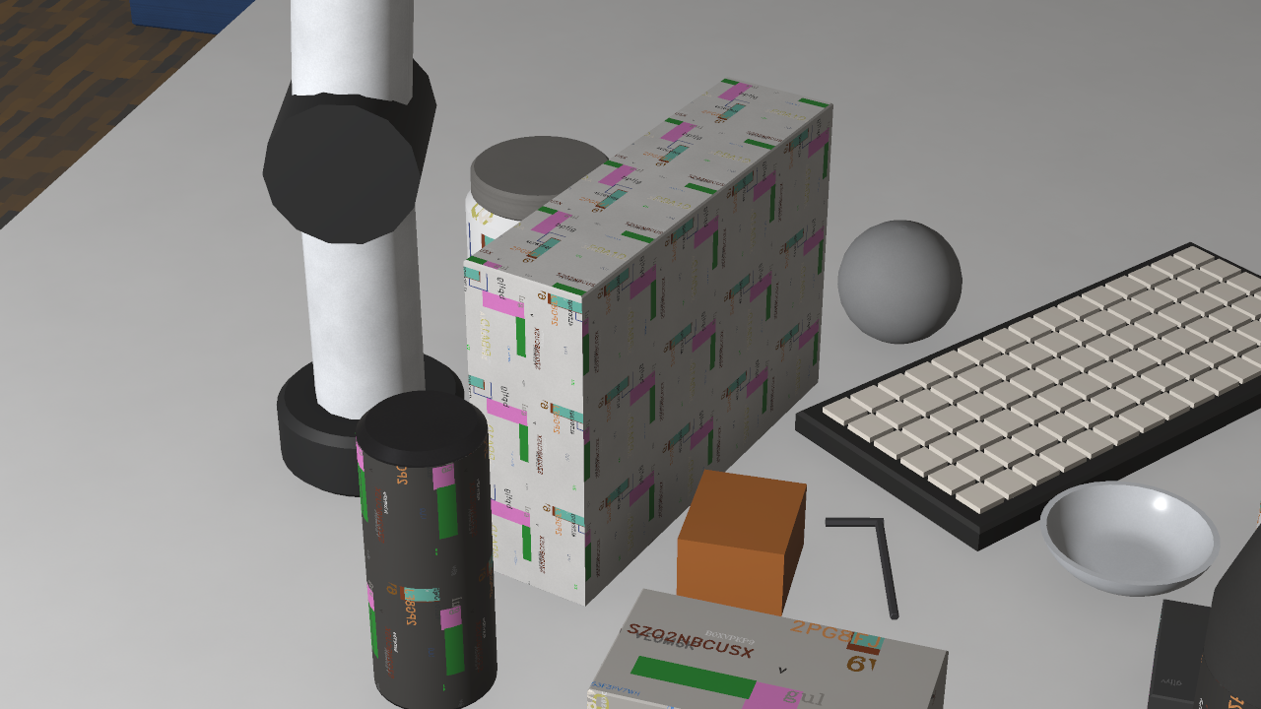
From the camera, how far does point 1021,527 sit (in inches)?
40.67

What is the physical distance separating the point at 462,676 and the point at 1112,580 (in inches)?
11.51

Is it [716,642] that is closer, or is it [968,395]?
[716,642]

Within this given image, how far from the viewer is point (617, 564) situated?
1.001m

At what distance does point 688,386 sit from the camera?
101.3 centimetres

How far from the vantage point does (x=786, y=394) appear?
3.663 ft

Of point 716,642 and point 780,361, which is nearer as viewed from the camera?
point 716,642

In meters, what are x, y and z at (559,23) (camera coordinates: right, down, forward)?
(-0.051, -0.238, 1.565)

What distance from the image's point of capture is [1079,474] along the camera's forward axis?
1.053 m

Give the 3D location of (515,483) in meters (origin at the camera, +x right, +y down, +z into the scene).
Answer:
(-0.051, 0.058, 0.973)

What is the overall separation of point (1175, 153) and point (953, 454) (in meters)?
0.415

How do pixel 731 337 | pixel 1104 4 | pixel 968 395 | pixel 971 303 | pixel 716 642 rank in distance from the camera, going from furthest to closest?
pixel 1104 4 → pixel 971 303 → pixel 968 395 → pixel 731 337 → pixel 716 642

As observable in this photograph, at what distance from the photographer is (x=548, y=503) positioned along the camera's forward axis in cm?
96.8

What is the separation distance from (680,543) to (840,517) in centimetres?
10.8

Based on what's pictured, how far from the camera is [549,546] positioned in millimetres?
980

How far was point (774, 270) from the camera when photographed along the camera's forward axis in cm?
106.1

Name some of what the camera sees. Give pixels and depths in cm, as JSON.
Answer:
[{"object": "keyboard", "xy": [1056, 396], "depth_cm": 110.7}, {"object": "hex key", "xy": [882, 550], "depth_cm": 101.6}]
